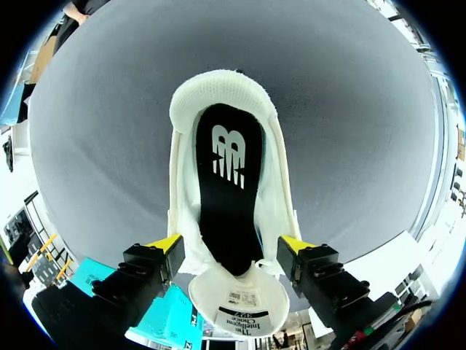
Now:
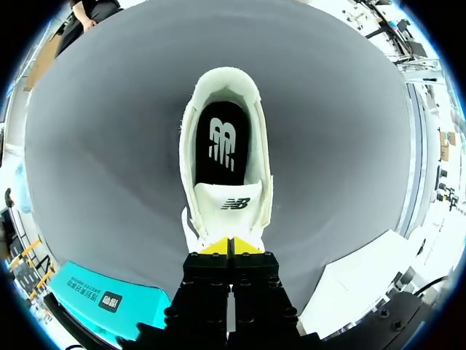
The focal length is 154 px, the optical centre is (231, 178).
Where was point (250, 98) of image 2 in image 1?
[262, 113]
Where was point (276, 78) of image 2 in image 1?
[296, 64]
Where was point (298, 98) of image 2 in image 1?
[325, 90]
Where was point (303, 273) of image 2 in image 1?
hidden
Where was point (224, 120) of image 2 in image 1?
[230, 128]
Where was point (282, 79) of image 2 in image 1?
[304, 65]
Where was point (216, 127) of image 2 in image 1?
[220, 137]
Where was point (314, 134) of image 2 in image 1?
[342, 134]
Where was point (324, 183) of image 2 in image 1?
[347, 189]
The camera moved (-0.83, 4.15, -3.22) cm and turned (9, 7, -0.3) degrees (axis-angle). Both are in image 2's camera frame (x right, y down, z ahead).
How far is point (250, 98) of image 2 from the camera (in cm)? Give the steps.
Match in image 1: (262, 113)
Lens distortion: too large to triangulate
Depth by eye: about 10.9 cm
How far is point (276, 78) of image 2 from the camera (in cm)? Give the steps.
Match in image 1: (296, 64)
Lens distortion: too large to triangulate
Depth by eye: about 19.3 cm
